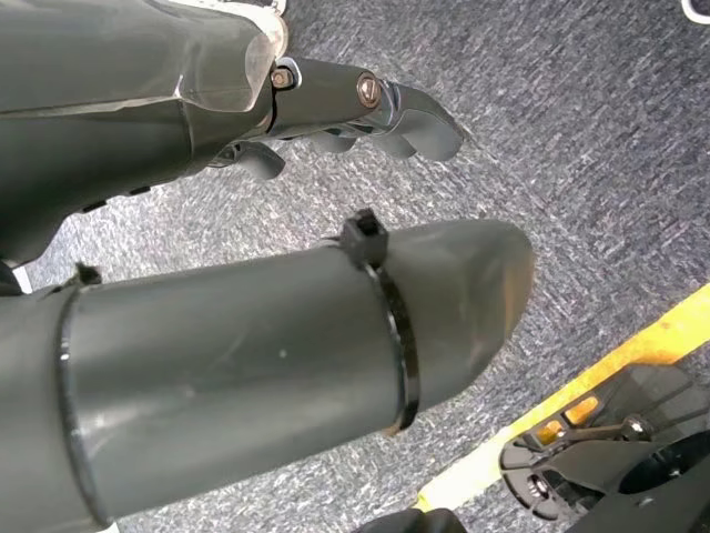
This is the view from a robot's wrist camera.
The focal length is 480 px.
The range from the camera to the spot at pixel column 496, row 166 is 60.9 centimeters.
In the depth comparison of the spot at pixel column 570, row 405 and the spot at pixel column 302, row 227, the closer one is the spot at pixel column 570, row 405.
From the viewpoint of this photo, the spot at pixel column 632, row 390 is 51.4 centimeters away.
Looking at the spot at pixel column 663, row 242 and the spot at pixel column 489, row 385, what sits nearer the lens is the spot at pixel column 663, row 242.
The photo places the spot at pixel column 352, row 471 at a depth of 70.1 centimeters.
